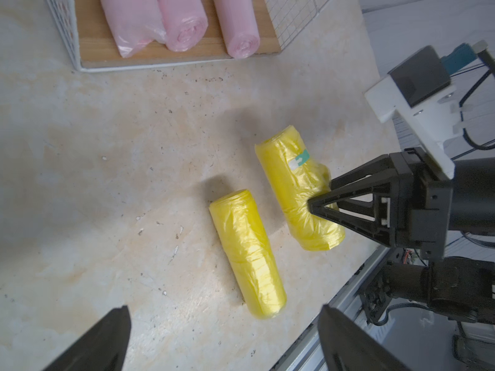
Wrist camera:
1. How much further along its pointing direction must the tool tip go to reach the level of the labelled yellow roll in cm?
About 14.3 cm.
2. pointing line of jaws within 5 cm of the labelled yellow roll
No.
